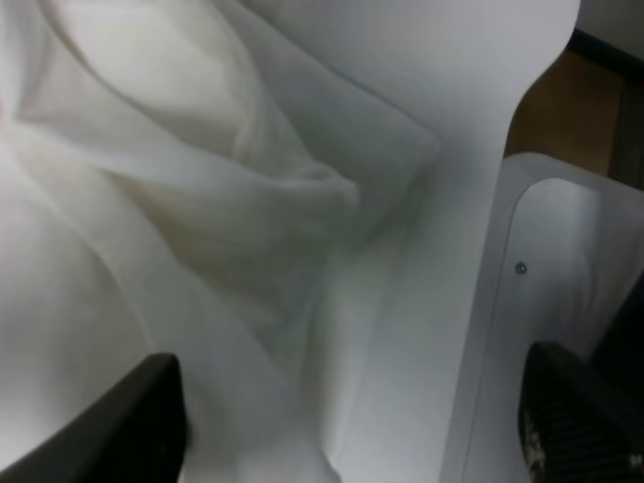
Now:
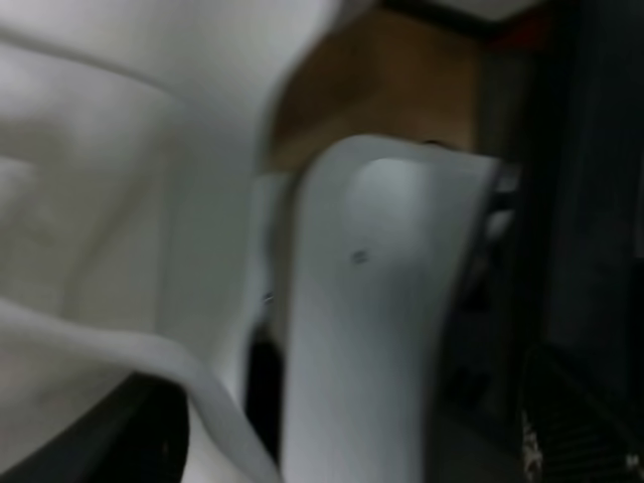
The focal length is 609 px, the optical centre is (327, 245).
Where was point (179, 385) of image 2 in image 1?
on the gripper
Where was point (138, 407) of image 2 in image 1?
on the gripper
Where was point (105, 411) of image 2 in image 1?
on the gripper
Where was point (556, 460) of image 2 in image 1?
on the gripper
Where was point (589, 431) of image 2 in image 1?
on the gripper
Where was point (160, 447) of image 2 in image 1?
on the gripper
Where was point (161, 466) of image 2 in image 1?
on the gripper
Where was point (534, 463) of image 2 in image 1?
on the gripper
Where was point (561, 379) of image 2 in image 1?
on the gripper
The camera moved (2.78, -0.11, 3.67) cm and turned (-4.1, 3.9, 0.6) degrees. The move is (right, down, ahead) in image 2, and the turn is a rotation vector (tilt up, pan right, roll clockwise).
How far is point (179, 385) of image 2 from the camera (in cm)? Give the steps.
In image 1: it moves with the camera, so can't triangulate
Depth by eye ≈ 11.7 cm
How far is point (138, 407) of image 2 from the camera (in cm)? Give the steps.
In image 1: it moves with the camera, so can't triangulate
Depth by eye ≈ 9.9 cm
